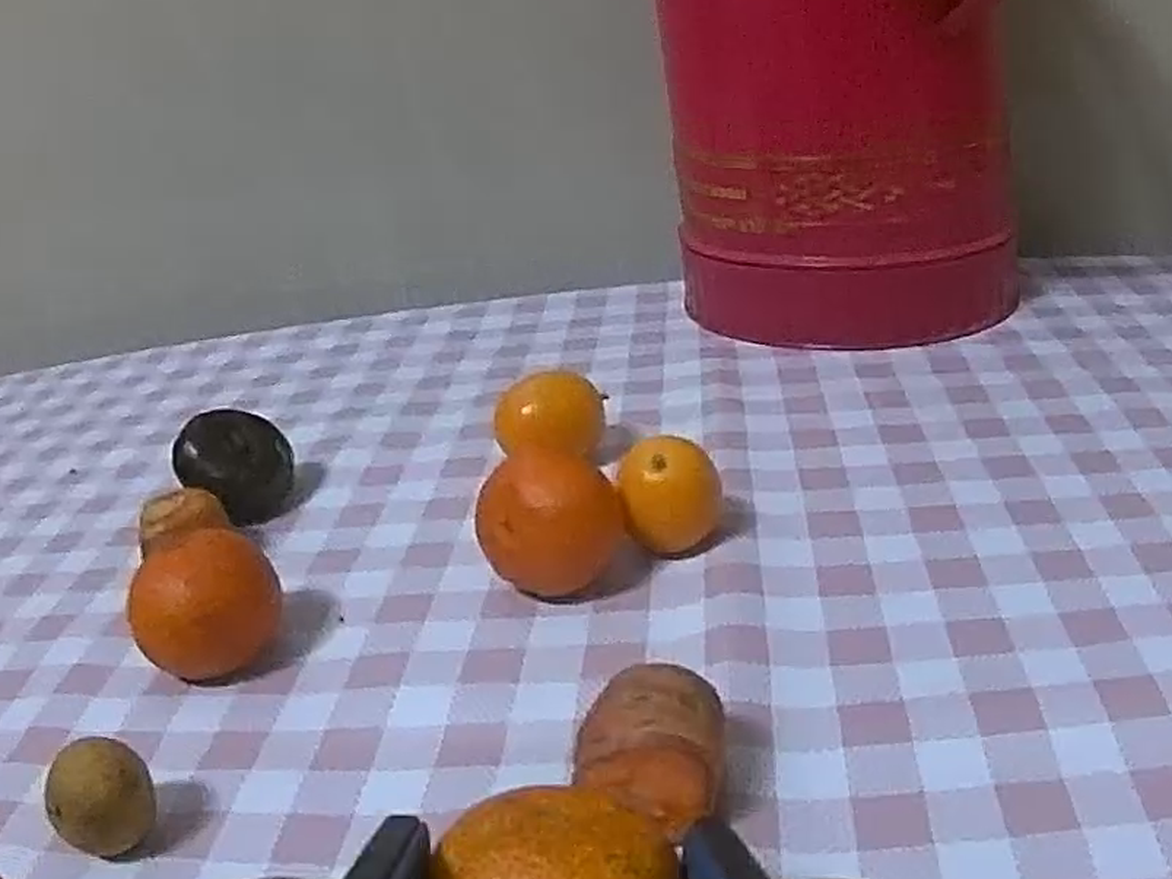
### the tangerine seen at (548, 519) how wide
The breadth of the tangerine seen at (548, 519) is about 3.7 centimeters.

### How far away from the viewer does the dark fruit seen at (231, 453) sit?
Relative to the camera, the dark fruit seen at (231, 453) sits at a depth of 34.0 centimeters.

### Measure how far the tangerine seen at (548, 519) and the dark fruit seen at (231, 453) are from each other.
The segment joining the tangerine seen at (548, 519) and the dark fruit seen at (231, 453) has a length of 13.0 centimeters.

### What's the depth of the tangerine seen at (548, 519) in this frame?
From the viewpoint of this photo, the tangerine seen at (548, 519) is 26.5 centimeters away.

